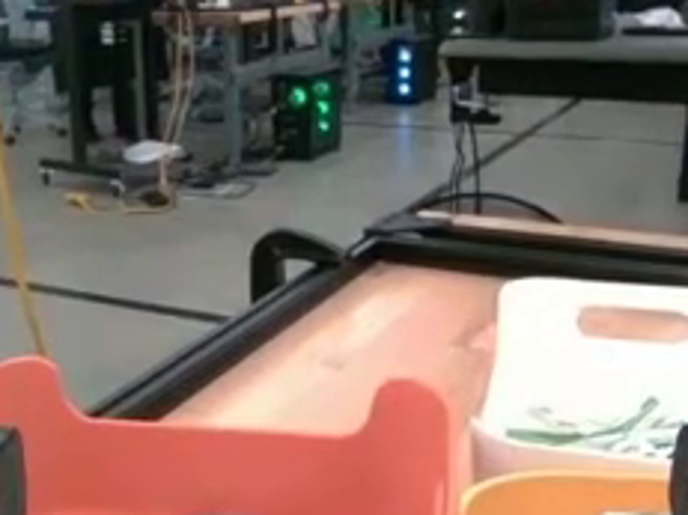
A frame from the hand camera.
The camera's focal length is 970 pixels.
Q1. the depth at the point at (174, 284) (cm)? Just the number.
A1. 277.4

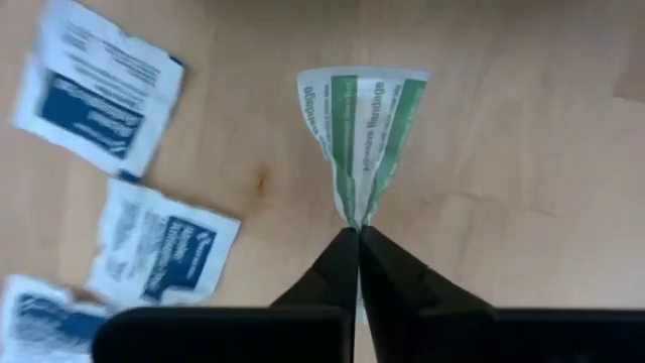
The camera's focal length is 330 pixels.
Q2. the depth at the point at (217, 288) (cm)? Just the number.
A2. 12.5

